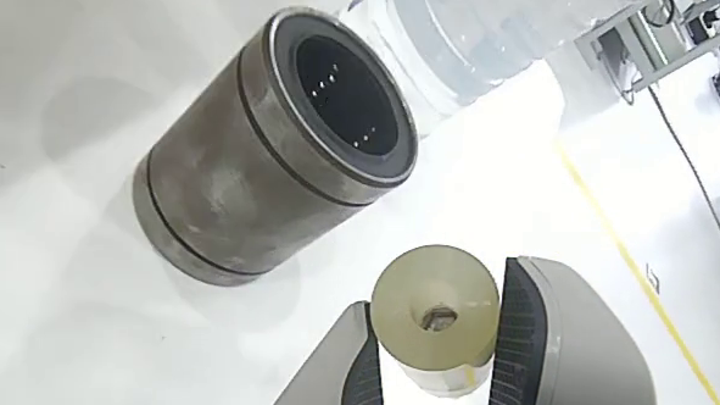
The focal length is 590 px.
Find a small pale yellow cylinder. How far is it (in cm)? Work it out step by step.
Position in the image: (431, 299)
Edges: (370, 320), (498, 320)
Apparent size = 498 - 370 = 128 px
True size ≈ 2.5 cm
Distance from the camera = focal length · true size / apparent size = 590 · 2.5 / 128 = 11.5 cm
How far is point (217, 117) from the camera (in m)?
0.145
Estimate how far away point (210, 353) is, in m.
0.173
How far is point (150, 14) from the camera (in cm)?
19.9
